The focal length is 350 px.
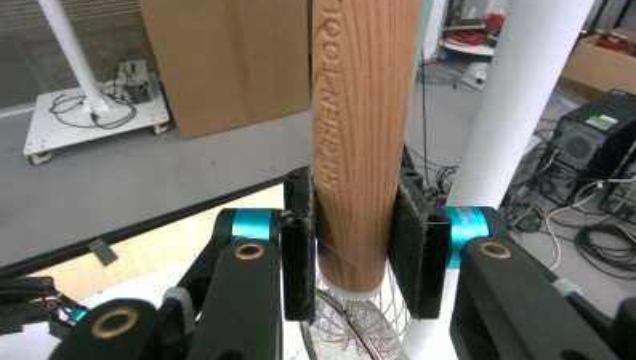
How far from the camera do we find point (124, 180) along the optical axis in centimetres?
155.7

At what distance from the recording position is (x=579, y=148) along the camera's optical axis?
1.27m

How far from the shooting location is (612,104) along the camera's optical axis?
4.369 feet

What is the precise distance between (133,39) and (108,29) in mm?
133

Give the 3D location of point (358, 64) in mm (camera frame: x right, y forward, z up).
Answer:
(9, 75, 25)

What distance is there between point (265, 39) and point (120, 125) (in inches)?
33.24

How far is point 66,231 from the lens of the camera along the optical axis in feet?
4.38

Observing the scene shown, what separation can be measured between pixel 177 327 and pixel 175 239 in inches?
19.76

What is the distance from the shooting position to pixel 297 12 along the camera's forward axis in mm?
1640

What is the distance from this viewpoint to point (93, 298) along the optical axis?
1.428ft

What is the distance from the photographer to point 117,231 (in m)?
1.33

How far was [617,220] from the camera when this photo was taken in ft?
4.42

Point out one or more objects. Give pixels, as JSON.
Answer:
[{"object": "wire whisk", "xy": [364, 111]}]

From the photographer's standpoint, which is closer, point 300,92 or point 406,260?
point 406,260

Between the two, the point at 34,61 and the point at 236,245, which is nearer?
the point at 236,245

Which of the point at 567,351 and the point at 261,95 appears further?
the point at 261,95

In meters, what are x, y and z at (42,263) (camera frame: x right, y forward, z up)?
(-0.985, 1.221, -0.298)

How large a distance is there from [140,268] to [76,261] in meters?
0.10
